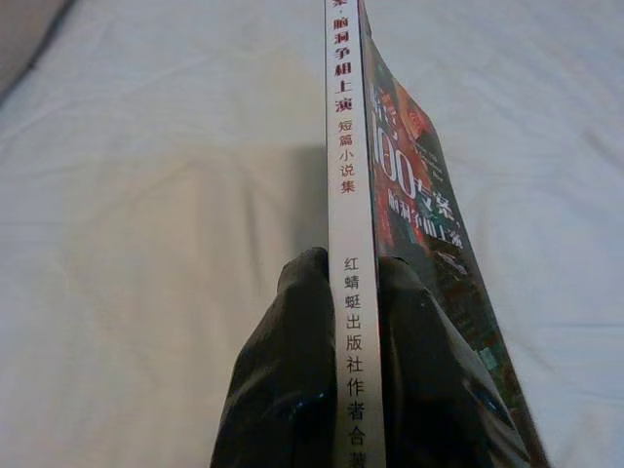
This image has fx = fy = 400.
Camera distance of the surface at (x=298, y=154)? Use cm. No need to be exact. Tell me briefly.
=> About 25 centimetres from the camera.
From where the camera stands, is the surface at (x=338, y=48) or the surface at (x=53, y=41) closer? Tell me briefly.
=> That would be the surface at (x=338, y=48).
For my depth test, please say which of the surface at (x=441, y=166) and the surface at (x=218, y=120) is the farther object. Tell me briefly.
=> The farther one is the surface at (x=218, y=120).
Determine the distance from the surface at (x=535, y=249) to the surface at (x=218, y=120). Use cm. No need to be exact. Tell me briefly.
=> Roughly 21 centimetres.
